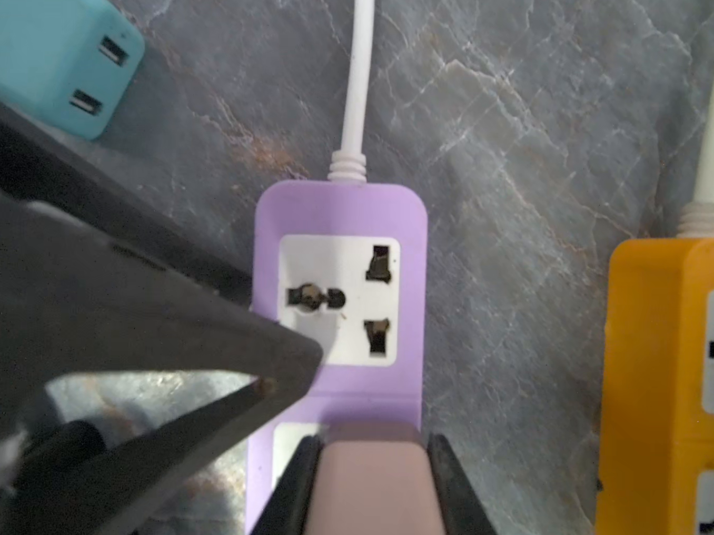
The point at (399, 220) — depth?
The point at (399, 220) sits about 10.0 centimeters away.
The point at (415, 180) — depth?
The point at (415, 180) sits about 13.0 centimeters away.
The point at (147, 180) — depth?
The point at (147, 180) sits about 13.2 centimeters away.
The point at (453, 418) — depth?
The point at (453, 418) sits about 13.3 centimeters away.
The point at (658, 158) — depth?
The point at (658, 158) sits about 12.9 centimeters away.
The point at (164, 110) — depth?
The point at (164, 110) sits about 13.1 centimeters away.
